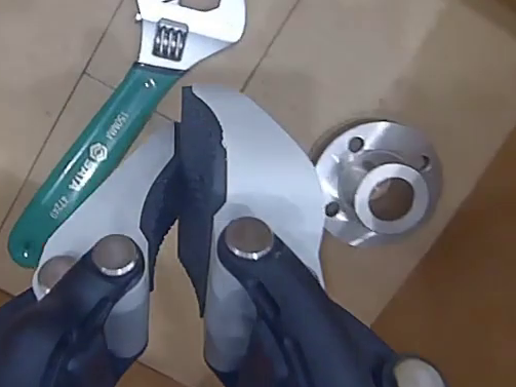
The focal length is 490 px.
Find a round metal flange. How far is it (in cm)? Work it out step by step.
Position in the image: (382, 176)
Edge pixels: (370, 121), (390, 240)
Apparent size = sqrt((390 - 370)**2 + (240 - 121)**2) = 121 px
True size ~ 4.9 cm
Distance from the camera = focal length * true size / apparent size = 490 * 4.9 / 121 = 19.8 cm
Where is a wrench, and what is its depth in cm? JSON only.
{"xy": [181, 36], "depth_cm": 19.4}
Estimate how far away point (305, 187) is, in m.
0.100
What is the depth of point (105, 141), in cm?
20.1
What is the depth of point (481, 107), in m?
0.201
